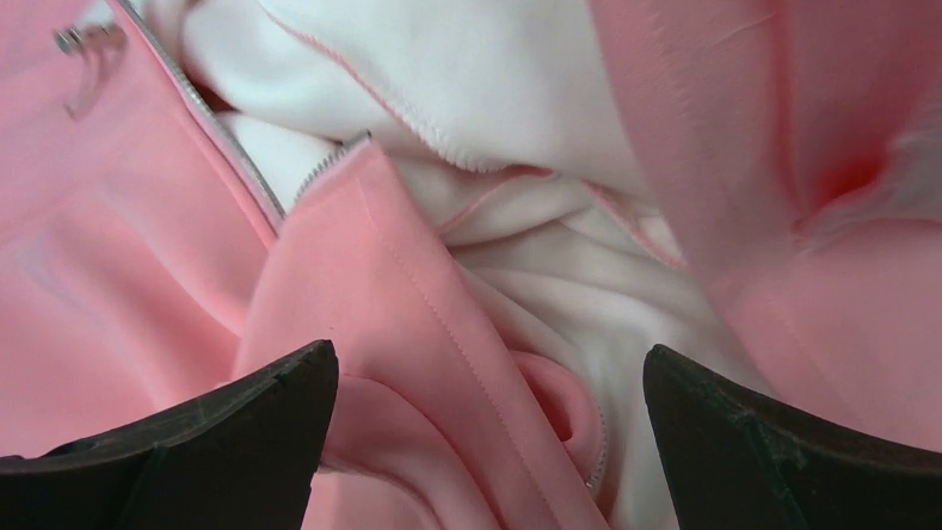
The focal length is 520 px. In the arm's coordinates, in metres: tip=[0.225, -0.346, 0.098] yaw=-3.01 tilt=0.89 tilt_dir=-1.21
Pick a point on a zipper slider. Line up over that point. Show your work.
Zipper slider: pixel (86, 42)
Going straight down, the gripper lands at: (510, 342)
Error right in the picture ≈ -0.179 m
Error up in the picture ≈ 0.119 m
Picture right, in the arm's axes = (cos(yaw), sin(yaw)) = (cos(-3.01), sin(-3.01)) = (-0.991, -0.131)
Picture up, in the arm's axes = (-sin(yaw), cos(yaw)) = (0.131, -0.991)
Move = error right × picture right + error up × picture up = -0.179 × (-0.991, -0.131) + 0.119 × (0.131, -0.991) = (0.193, -0.094) m
New position = tip + move = (0.225, -0.346) + (0.193, -0.094) = (0.418, -0.440) m
Length of the move = √(0.193² + (-0.094)²) = 0.215 m
Already lined up (within 0.02 m)? 0.215 ≥ 0.02, so no
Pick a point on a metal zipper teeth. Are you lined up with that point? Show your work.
Metal zipper teeth: pixel (177, 72)
Going straight down, the gripper lands at: (510, 342)
Error right in the picture ≈ -0.135 m
Error up in the picture ≈ 0.104 m
Picture right, in the arm's axes = (cos(yaw), sin(yaw)) = (cos(-3.01), sin(-3.01)) = (-0.991, -0.131)
Picture up, in the arm's axes = (-sin(yaw), cos(yaw)) = (0.131, -0.991)
Move = error right × picture right + error up × picture up = -0.135 × (-0.991, -0.131) + 0.104 × (0.131, -0.991) = (0.147, -0.085) m
New position = tip + move = (0.225, -0.346) + (0.147, -0.085) = (0.372, -0.431) m
Length of the move = √(0.147² + (-0.085)²) = 0.170 m
Lined up (within 0.02 m)? 0.170 ≥ 0.02, so no
